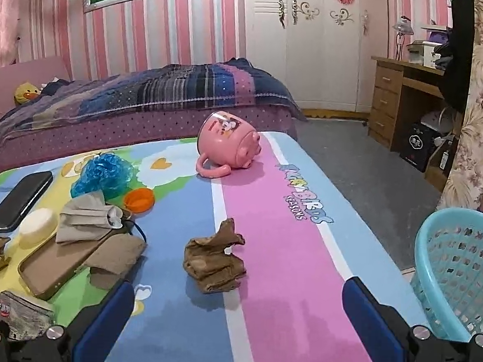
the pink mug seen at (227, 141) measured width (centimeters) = 9.1
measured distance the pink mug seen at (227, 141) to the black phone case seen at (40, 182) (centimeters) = 32.9
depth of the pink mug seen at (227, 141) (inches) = 13.3
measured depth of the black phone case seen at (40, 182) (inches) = 13.4
